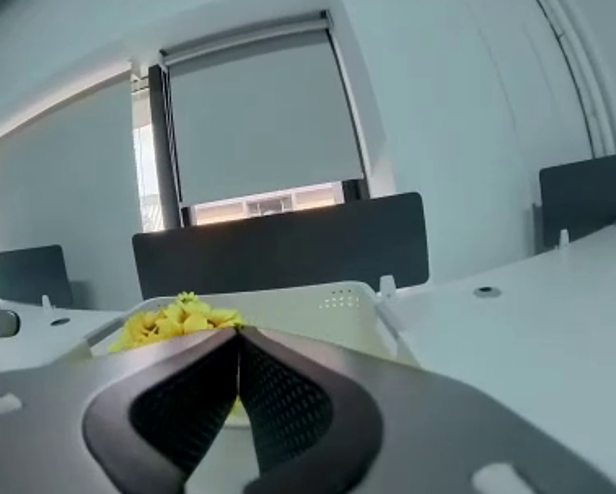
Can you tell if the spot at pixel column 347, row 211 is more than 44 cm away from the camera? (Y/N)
Y
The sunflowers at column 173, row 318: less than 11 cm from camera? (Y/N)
N
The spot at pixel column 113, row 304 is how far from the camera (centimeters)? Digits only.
82.0
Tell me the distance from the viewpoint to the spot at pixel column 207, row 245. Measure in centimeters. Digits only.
60.2
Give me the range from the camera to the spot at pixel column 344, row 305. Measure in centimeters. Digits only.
38.4
